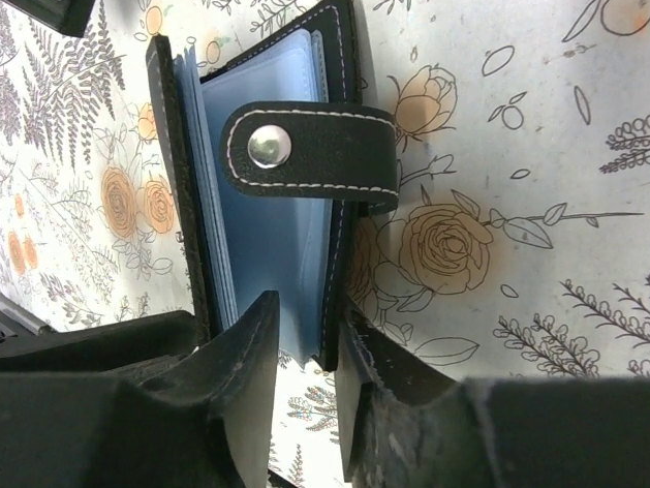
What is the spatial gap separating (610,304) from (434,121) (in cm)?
6.1

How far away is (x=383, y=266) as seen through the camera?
0.14 meters

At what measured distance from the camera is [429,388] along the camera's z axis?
0.238 feet

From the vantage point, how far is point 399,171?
0.424 ft

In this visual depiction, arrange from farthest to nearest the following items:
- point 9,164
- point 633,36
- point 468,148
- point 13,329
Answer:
point 13,329, point 9,164, point 468,148, point 633,36

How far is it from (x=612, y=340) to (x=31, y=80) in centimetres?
34.2

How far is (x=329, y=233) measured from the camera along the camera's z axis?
12.6 centimetres

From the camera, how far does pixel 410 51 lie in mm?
120

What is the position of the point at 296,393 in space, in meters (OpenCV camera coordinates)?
(-0.012, 0.060, 0.178)

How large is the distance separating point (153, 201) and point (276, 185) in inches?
5.21

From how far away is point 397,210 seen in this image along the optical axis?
132 mm

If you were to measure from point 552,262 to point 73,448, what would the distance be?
107mm

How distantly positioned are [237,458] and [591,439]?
0.148 feet

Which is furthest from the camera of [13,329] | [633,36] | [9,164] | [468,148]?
[13,329]

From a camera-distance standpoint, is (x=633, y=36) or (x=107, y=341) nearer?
(x=633, y=36)

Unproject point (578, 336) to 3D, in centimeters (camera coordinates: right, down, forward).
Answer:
(6.0, 2.2, 10.8)

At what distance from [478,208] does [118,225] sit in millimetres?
203

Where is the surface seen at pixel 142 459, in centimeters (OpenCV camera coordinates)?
(-1.5, 1.8, 3.5)

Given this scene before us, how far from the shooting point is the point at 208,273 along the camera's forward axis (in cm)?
13.2

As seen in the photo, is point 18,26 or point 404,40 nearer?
point 404,40

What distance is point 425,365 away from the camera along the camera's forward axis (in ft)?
0.28

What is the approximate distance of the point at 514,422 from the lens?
32mm

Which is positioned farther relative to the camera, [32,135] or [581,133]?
[32,135]
